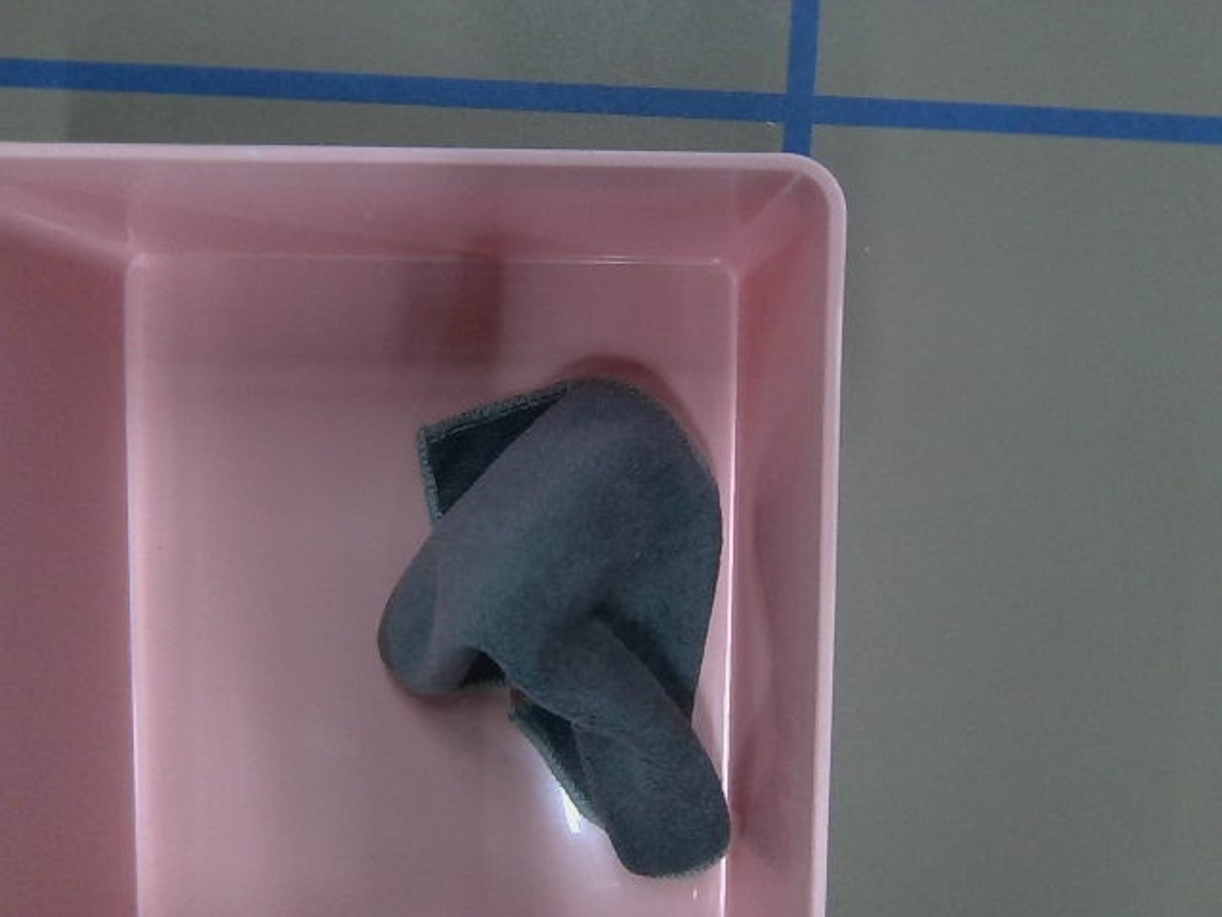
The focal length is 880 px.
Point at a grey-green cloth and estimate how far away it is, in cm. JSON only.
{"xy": [562, 577], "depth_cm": 27.1}
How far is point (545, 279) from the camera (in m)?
0.32
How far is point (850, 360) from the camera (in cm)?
32.9
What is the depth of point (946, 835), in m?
0.34
